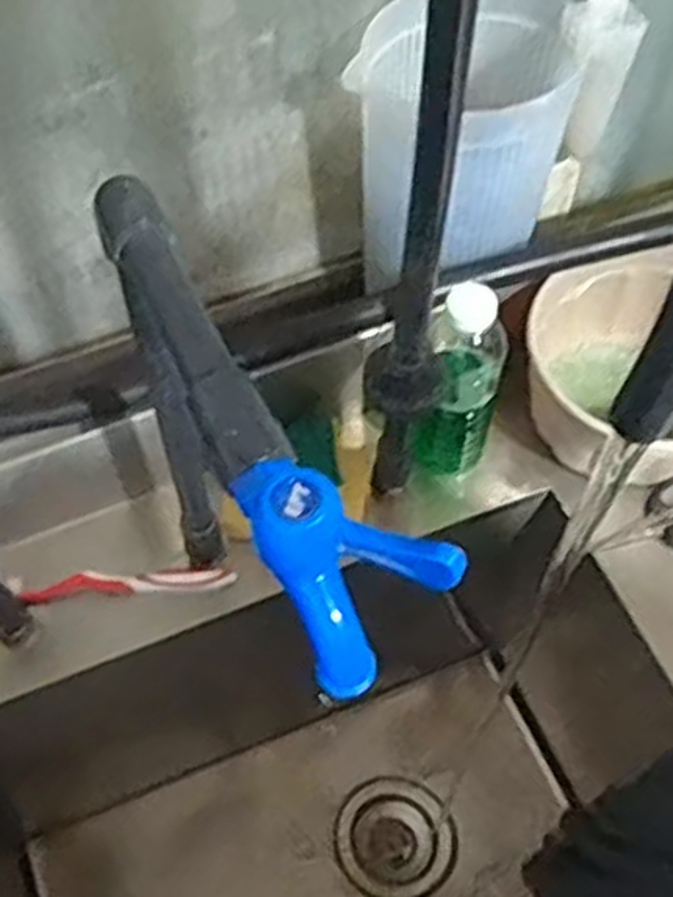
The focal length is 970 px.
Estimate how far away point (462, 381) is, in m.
0.659
